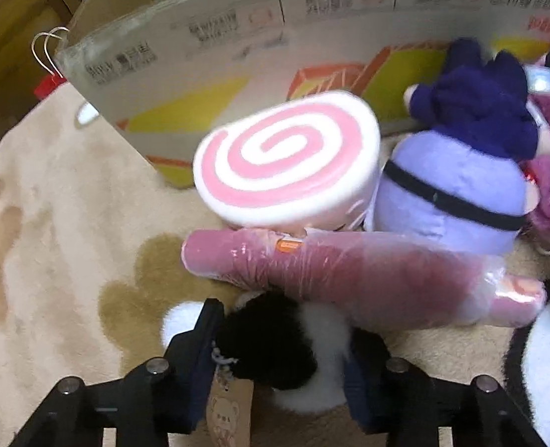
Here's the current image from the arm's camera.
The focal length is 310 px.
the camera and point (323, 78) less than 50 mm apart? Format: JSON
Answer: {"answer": false}
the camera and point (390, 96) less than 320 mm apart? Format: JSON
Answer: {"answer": true}
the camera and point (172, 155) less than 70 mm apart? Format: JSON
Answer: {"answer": false}
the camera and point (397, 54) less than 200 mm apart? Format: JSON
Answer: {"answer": true}
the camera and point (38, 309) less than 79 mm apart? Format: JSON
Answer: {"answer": false}
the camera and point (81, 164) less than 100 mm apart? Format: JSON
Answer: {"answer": false}
